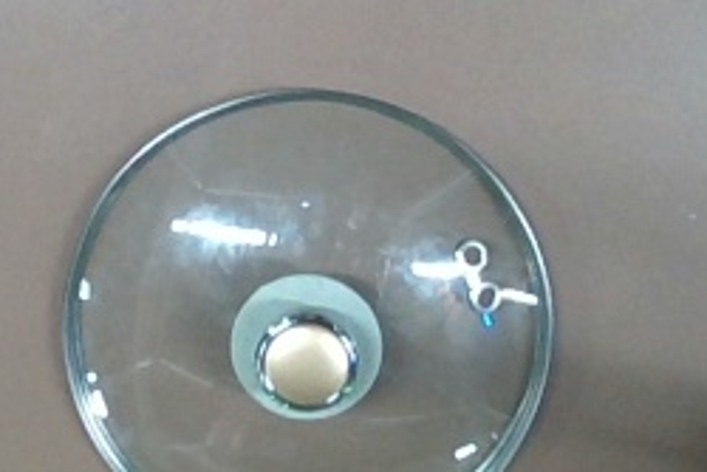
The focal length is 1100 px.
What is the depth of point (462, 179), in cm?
52.9
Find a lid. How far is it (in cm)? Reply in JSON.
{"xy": [306, 298], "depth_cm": 50.7}
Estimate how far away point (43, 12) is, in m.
0.54
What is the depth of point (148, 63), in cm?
53.5
